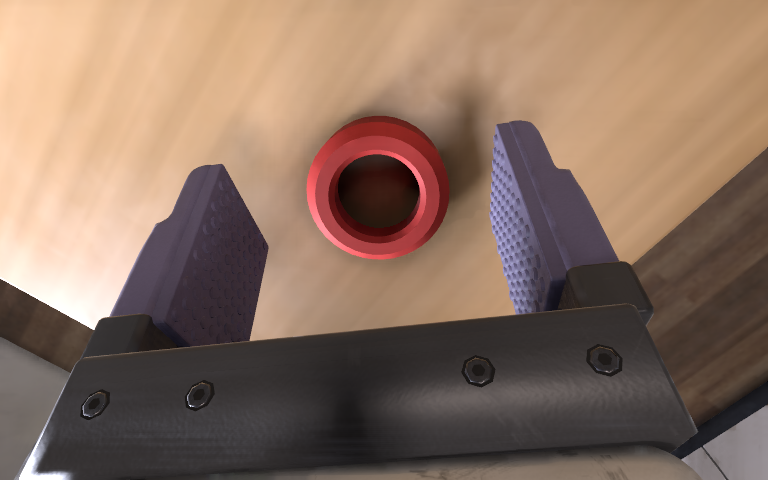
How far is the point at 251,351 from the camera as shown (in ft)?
0.228

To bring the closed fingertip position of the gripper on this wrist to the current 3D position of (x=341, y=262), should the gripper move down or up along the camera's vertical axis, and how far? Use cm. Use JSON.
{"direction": "down", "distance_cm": 2.5}

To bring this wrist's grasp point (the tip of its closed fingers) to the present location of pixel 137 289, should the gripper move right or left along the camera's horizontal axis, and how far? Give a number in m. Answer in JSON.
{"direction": "left", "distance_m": 0.048}

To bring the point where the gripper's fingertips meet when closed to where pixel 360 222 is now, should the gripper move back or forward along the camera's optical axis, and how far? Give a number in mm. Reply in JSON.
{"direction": "forward", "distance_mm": 50}

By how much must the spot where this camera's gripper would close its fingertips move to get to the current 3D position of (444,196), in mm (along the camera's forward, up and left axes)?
(24, 1, -28)

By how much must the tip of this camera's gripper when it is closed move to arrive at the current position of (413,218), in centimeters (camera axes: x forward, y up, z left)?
(2.8, -0.6, -1.6)

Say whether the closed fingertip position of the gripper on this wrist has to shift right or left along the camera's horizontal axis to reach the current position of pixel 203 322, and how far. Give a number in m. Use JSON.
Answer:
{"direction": "left", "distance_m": 0.037}

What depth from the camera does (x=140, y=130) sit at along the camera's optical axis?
168 millimetres

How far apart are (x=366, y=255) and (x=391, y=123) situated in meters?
0.051

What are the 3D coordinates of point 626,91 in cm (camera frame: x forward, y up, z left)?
(15.5, 5.5, -9.0)

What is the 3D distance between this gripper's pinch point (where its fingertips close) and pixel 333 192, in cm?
2.8

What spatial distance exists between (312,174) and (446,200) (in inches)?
1.98

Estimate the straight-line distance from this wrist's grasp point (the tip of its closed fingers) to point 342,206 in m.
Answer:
0.038

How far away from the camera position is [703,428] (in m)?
1.276

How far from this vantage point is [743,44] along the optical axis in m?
0.147

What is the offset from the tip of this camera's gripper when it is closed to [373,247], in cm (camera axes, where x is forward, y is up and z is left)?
(3.1, -1.7, -0.1)

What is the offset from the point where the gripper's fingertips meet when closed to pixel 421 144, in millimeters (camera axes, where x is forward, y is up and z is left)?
(17, 19, -18)

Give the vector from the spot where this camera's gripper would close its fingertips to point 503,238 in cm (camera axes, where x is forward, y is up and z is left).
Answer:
(-1.3, -1.4, -3.9)

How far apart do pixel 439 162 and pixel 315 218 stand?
0.051 m

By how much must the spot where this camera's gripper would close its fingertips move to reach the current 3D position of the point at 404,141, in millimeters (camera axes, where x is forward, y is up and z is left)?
(15, 19, -12)
